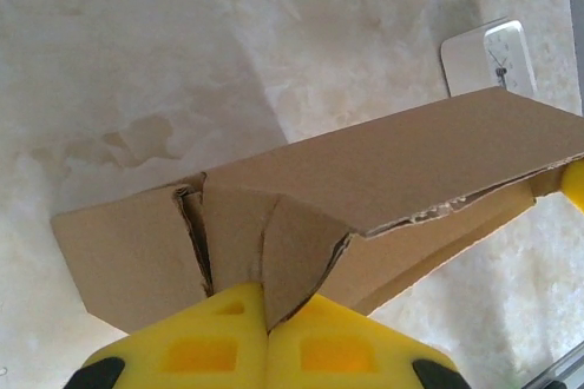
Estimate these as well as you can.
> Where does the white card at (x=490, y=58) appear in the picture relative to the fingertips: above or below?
Above.
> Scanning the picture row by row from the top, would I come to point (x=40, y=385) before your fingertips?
No.
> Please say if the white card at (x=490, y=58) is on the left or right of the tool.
Right.
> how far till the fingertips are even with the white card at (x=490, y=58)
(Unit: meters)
About 0.323 m.
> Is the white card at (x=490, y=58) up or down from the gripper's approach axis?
Down.
